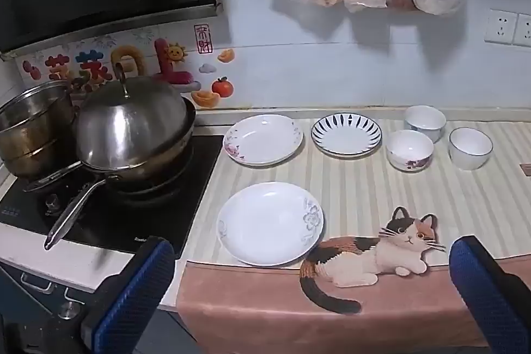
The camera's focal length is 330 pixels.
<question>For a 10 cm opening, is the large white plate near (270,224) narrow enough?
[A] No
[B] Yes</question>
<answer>A</answer>
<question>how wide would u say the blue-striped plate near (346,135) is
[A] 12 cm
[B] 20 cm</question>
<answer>B</answer>
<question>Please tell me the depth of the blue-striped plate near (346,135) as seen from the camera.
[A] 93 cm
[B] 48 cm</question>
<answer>A</answer>
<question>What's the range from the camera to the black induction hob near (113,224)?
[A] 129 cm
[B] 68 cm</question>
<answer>B</answer>
